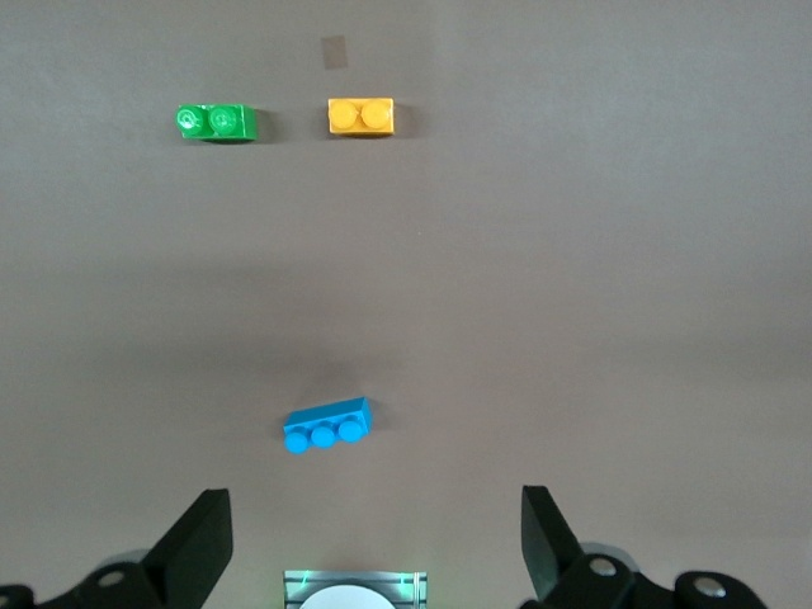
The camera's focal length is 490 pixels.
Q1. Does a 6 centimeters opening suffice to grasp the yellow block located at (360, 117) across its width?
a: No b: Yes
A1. b

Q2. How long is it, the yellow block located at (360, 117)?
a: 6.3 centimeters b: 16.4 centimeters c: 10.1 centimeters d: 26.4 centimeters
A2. a

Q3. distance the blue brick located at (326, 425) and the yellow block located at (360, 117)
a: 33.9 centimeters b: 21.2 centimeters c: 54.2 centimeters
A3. a

